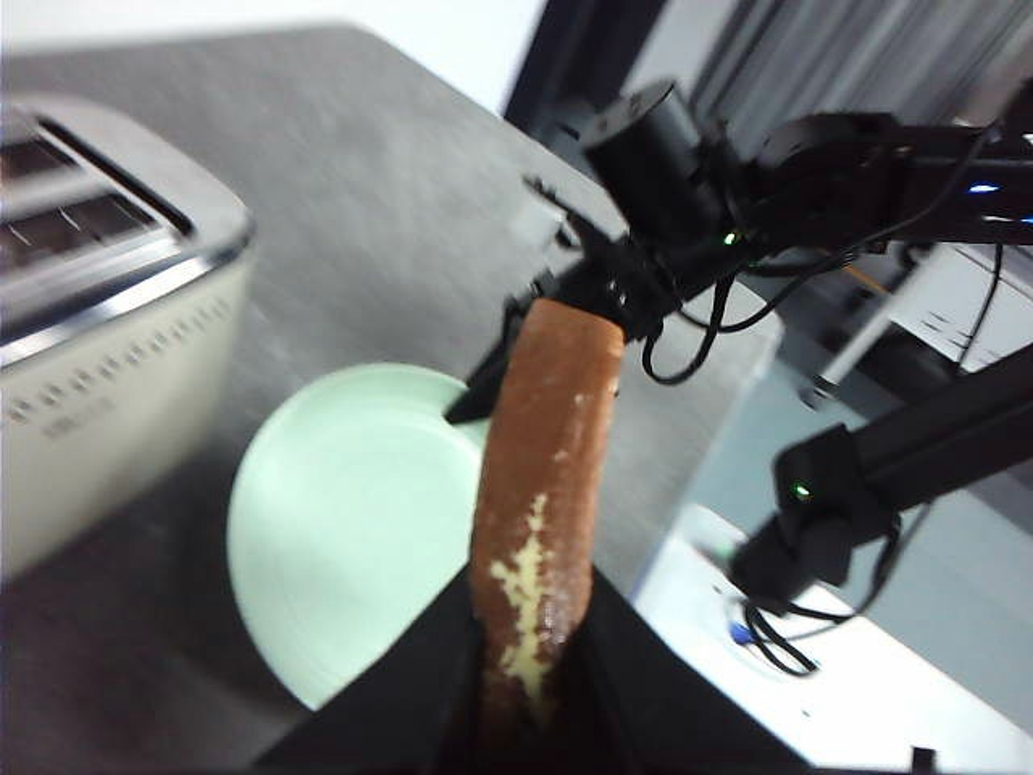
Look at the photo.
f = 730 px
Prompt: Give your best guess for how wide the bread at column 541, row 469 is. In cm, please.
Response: The breadth of the bread at column 541, row 469 is about 1.4cm.

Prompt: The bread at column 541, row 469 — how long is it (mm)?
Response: At full length, the bread at column 541, row 469 measures close to 53mm.

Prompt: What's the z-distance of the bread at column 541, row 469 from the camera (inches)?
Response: The distance between the lens and the bread at column 541, row 469 is 3.3in.

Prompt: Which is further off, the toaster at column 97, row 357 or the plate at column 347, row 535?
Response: Between the toaster at column 97, row 357 and the plate at column 347, row 535, the greater distance from the camera belongs to the plate.

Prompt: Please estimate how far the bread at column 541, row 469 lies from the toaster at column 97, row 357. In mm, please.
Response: The direct distance between the bread at column 541, row 469 and the toaster at column 97, row 357 works out to 299mm.

